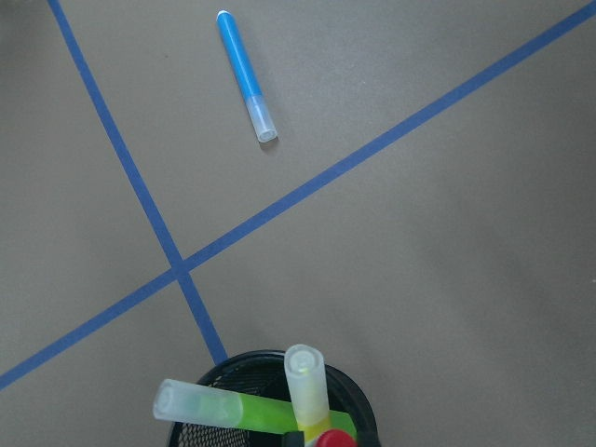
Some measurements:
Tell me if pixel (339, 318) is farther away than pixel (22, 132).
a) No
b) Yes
a
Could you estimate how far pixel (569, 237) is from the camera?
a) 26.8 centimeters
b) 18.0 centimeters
a
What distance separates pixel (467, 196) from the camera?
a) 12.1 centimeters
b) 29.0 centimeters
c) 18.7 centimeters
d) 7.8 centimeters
b
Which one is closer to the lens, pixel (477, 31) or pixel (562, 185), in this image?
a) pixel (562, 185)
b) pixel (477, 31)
a
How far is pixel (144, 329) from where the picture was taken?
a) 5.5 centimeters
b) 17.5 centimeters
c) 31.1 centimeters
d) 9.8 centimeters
c
